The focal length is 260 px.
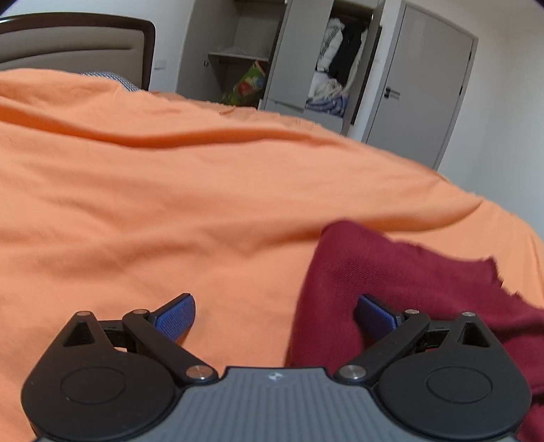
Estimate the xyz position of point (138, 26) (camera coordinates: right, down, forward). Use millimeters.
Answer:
(-952, -1398, 1293)

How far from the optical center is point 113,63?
125.3cm

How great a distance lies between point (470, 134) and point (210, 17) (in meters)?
3.128

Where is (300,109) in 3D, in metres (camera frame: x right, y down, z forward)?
(0.294, -1.162, 2.556)

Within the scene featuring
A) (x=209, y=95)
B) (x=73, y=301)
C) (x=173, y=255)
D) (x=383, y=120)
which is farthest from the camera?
(x=209, y=95)

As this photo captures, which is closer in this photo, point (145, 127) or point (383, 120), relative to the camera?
point (145, 127)

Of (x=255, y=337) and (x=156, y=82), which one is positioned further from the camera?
(x=156, y=82)

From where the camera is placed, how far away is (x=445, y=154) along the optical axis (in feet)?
7.695

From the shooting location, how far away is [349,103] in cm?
238.4

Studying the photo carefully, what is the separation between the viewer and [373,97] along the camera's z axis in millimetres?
2318

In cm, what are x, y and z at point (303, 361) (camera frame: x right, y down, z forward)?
(1.5, 6.9, 11.5)

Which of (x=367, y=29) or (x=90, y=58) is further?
(x=367, y=29)

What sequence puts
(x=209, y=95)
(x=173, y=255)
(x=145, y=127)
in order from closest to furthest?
(x=173, y=255) → (x=145, y=127) → (x=209, y=95)

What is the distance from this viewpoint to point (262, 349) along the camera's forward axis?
0.127 m

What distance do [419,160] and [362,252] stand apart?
2861 millimetres

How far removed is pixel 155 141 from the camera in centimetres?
31.5

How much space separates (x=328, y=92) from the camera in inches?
95.61

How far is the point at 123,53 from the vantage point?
1.298 metres

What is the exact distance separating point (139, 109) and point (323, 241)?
0.487 metres

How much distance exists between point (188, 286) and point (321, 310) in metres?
0.082

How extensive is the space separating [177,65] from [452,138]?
9.723ft

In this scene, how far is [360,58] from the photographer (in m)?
2.200

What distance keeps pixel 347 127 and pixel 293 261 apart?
254.9cm
